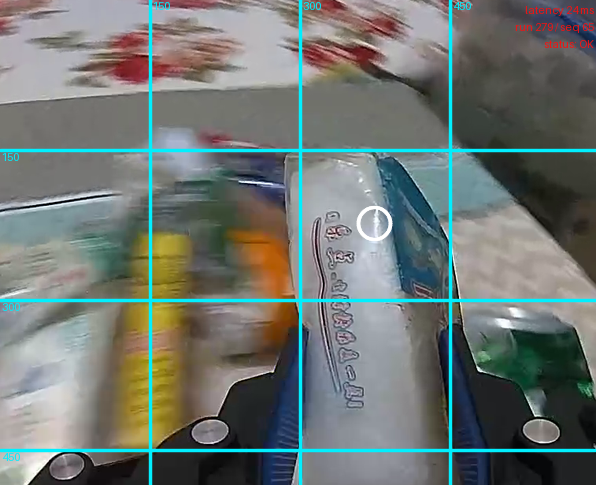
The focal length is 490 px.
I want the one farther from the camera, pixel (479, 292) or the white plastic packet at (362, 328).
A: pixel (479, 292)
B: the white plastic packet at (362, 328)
A: pixel (479, 292)
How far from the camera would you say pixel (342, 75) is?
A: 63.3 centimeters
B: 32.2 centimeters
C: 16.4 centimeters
A: 63.3 centimeters
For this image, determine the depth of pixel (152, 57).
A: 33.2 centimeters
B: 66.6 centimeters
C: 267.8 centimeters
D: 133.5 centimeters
B: 66.6 centimeters
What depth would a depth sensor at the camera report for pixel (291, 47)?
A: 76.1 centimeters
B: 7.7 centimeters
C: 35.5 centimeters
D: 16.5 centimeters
A: 76.1 centimeters
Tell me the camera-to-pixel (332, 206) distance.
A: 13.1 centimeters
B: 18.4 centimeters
A: 13.1 centimeters
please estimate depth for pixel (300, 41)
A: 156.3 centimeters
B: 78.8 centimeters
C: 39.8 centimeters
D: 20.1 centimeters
B: 78.8 centimeters
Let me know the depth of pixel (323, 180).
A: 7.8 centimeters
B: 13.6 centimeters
B: 13.6 centimeters
